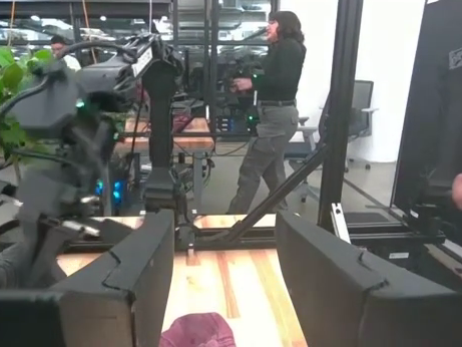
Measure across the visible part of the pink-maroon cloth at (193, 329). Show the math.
Real size ≈ 9.3 cm
Edges: (168, 329), (231, 329)
Size in the image = 231 - 168 = 63 px
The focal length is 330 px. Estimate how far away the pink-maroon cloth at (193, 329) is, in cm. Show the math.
Distance = focal length · real size / size in the image = 330 · 9.3 / 63 = 48.7 cm
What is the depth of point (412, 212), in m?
0.758
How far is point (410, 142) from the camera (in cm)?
268.2
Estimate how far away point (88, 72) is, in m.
0.383
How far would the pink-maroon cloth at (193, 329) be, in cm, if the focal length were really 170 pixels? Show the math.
Distance = focal length · real size / size in the image = 170 · 9.3 / 63 = 25.1 cm
